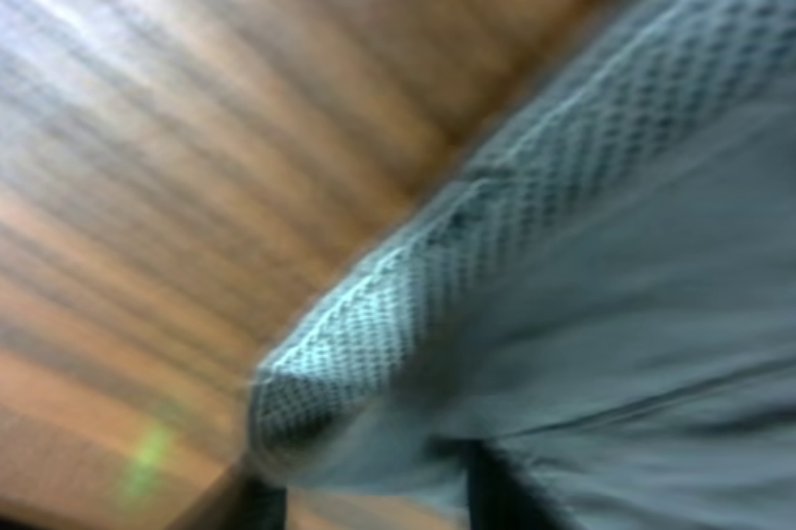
### Gripper vs the pale blue-grey garment near (657, 363) in the camera picture: move up or move down to point straight at it? Use a full sentence.
Pointing the TCP at the pale blue-grey garment near (657, 363) means moving it in the image up.

### What lateral offset do the fingertips have to make up to be aligned with the pale blue-grey garment near (657, 363)? [cm] Use a full sentence.
The horizontal offset in the image from the tool tip to the pale blue-grey garment near (657, 363) is 4.1 cm to the right.

